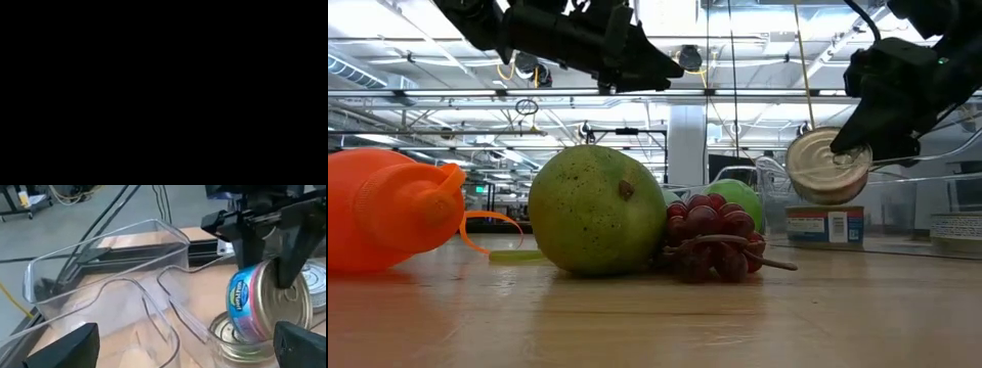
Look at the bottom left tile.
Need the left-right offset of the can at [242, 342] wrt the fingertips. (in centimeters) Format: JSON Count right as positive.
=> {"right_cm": 7.3}
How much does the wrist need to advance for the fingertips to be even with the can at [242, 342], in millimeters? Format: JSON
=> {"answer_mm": 165}
